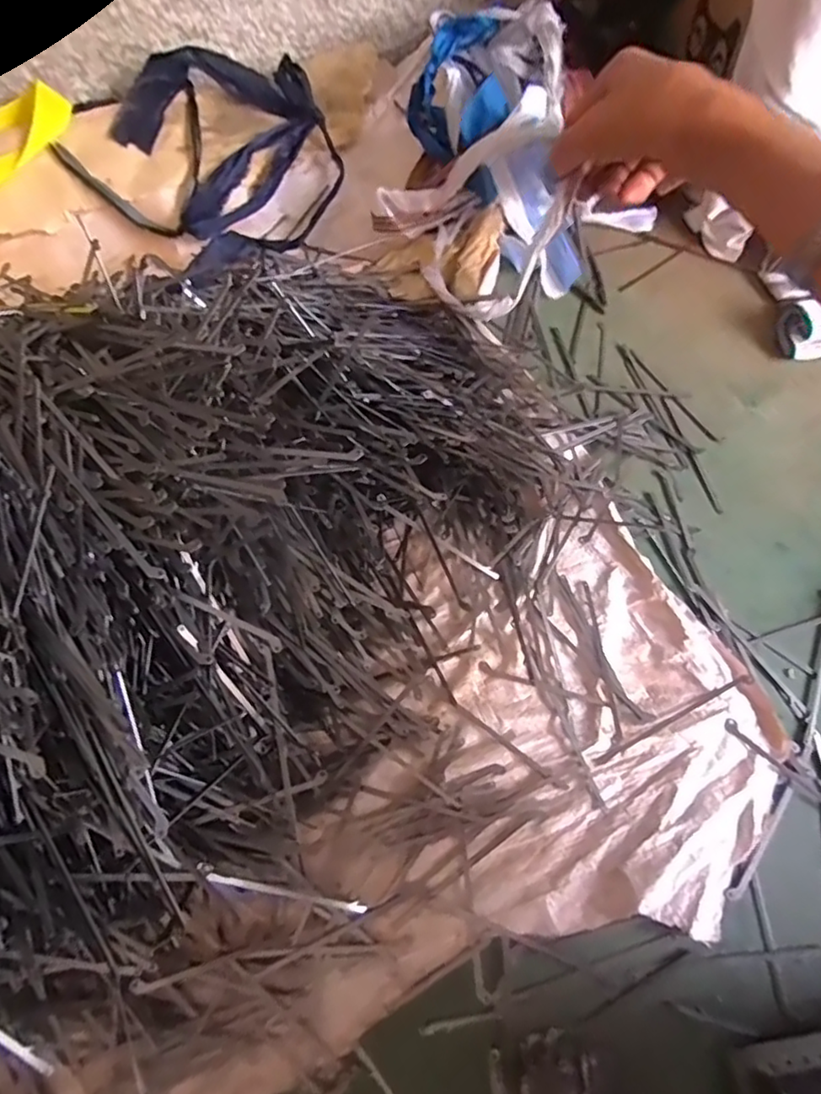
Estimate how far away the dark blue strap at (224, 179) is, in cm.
55.9
